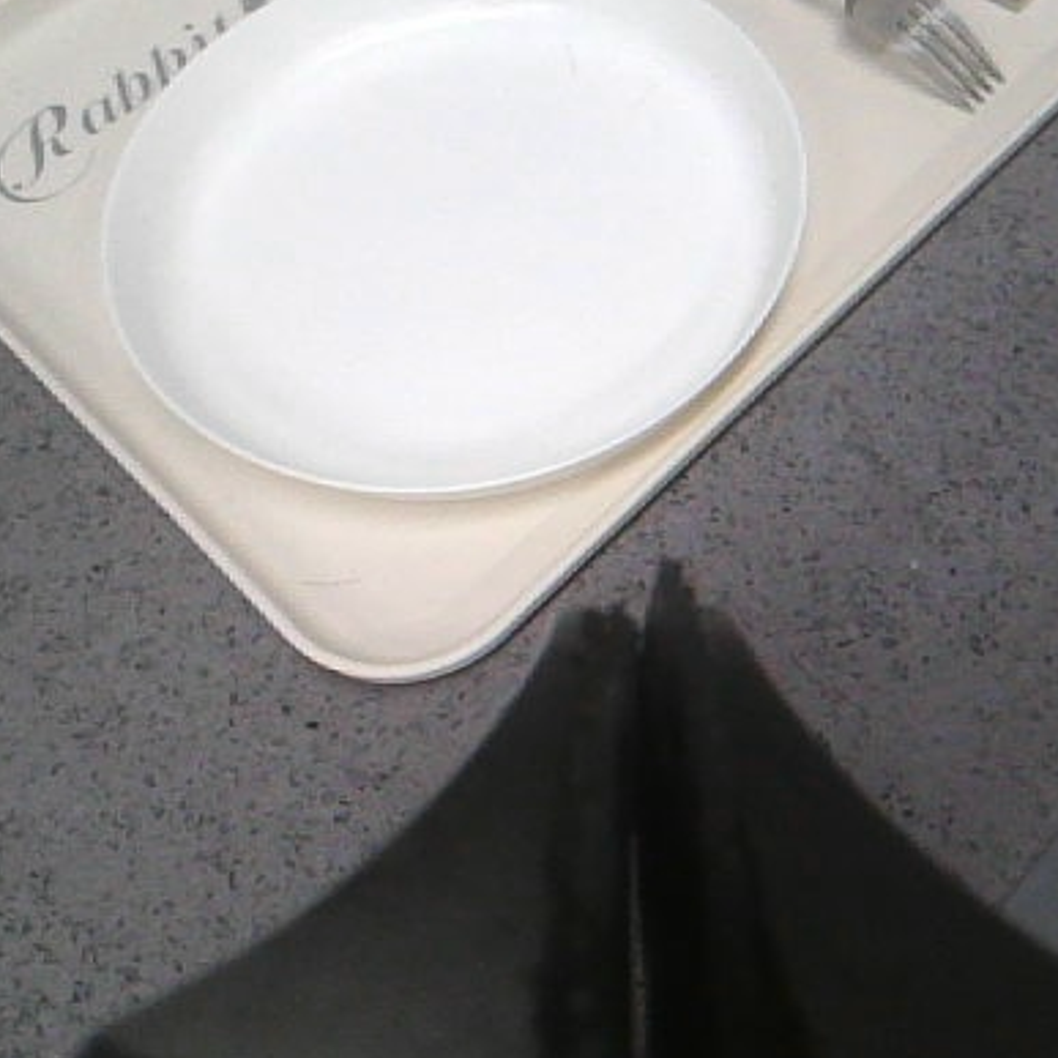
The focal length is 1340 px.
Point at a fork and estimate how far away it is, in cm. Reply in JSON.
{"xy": [898, 15], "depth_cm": 37.8}
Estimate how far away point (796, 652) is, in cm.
30.1
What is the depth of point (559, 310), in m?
0.35
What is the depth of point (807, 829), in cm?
8.1
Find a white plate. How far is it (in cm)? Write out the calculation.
Pixel: (466, 211)
Opposite edges: (105, 220), (802, 220)
Size in pixels = 802 - 105 = 697 px
Real size: about 18.2 cm
Depth = focal length * real size / size in pixels = 1340 * 18.2 / 697 = 35.0 cm
